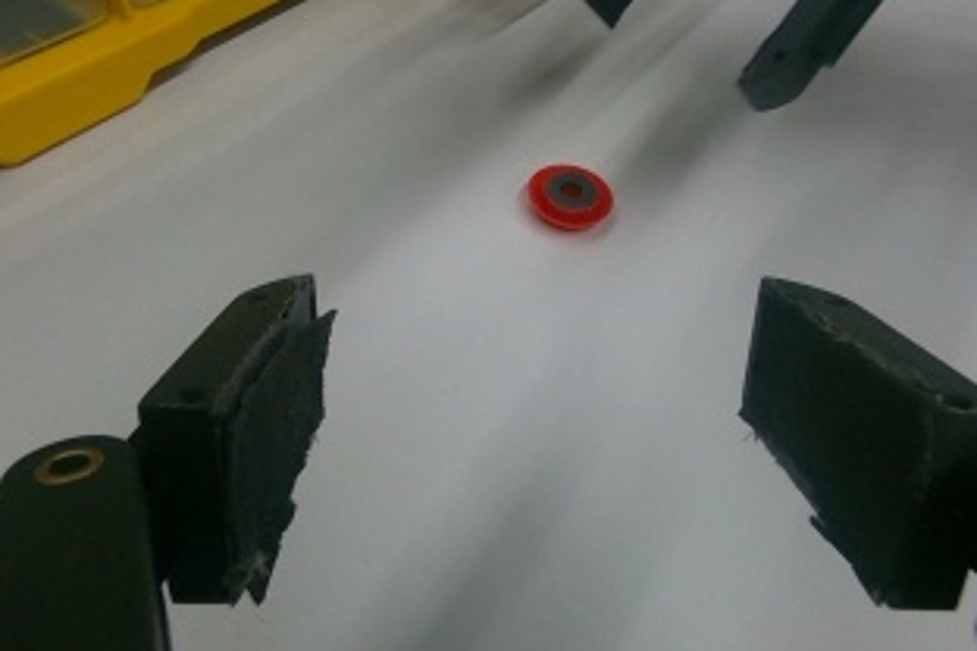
I'm wondering whether the small red disc is less wide than 0.04 meters. Reply YES or NO. Answer: YES.
